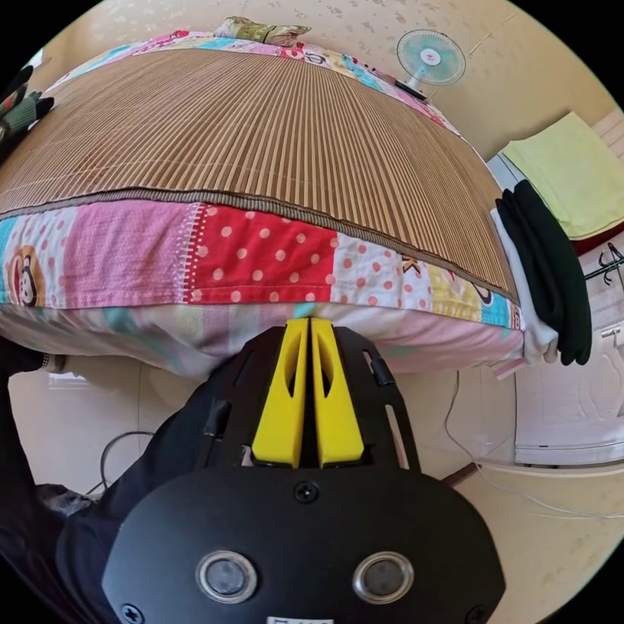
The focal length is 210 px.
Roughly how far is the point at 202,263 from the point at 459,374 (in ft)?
5.113

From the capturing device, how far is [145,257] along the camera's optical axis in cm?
14.5

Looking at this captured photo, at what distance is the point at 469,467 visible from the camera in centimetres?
101.6

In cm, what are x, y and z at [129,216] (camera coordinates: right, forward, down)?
(-15.7, 13.6, -8.6)

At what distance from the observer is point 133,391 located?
2.017ft

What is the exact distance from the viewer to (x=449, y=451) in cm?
102.0

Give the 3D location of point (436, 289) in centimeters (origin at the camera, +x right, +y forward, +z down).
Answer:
(15.2, 24.0, -2.9)

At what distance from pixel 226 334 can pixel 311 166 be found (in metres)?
0.219

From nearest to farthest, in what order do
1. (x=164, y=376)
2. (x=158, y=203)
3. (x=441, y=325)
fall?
(x=158, y=203) < (x=441, y=325) < (x=164, y=376)

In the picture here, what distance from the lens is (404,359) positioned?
0.362m

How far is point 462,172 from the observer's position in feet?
1.580

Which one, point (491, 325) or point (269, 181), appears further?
point (491, 325)

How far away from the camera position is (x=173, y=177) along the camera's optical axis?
0.527 feet

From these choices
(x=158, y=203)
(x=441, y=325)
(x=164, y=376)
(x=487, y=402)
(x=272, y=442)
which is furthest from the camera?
(x=487, y=402)

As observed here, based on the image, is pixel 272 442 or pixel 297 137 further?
pixel 297 137

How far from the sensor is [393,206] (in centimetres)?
26.8

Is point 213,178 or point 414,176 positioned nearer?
point 213,178

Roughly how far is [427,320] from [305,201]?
19.1 centimetres

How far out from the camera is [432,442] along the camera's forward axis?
99.6cm

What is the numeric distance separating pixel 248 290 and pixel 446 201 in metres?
0.434

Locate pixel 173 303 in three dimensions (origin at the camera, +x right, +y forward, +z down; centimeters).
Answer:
(-11.8, 16.2, -0.9)

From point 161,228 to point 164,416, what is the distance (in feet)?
2.586

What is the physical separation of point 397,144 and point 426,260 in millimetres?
323
